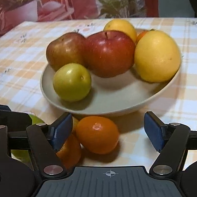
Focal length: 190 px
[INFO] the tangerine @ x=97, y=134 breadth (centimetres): 4.1
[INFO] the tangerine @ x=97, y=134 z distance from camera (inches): 6.2
